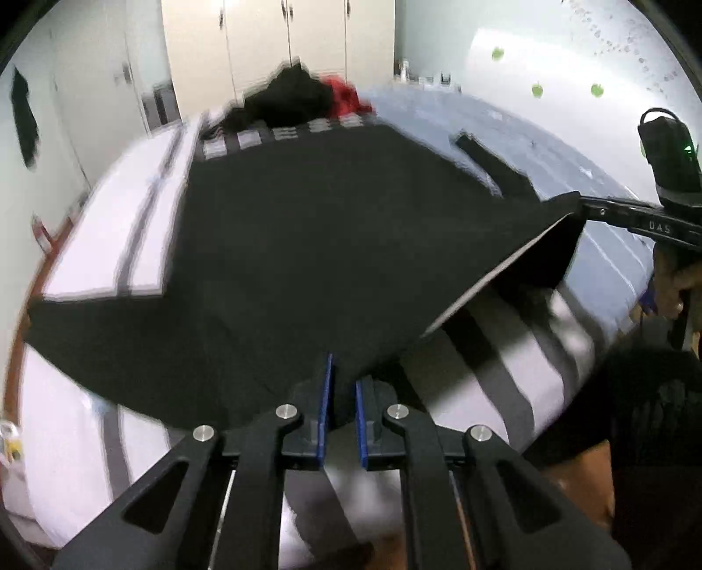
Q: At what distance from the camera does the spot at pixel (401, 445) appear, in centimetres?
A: 6.9 centimeters.
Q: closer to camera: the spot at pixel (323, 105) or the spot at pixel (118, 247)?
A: The spot at pixel (118, 247).
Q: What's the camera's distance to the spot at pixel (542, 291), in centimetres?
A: 31.1 centimeters.
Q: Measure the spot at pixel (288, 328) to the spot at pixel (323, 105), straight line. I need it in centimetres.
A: 66.3 centimeters.
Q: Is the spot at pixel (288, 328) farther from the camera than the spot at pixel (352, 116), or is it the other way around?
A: The spot at pixel (352, 116).
